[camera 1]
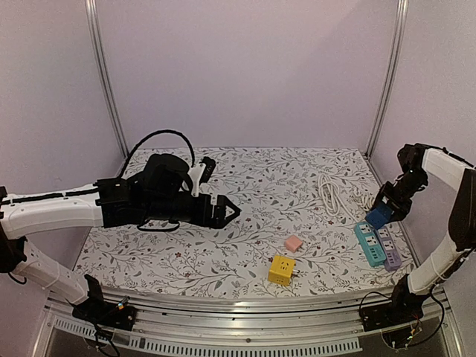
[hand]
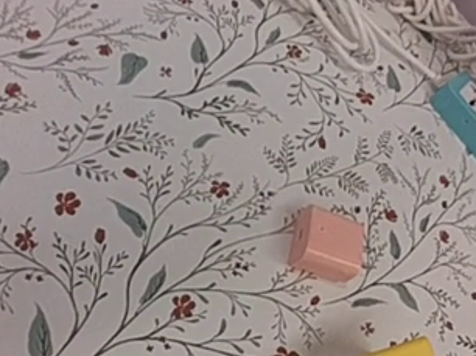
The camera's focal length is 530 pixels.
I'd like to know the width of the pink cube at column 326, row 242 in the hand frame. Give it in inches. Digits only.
2.0
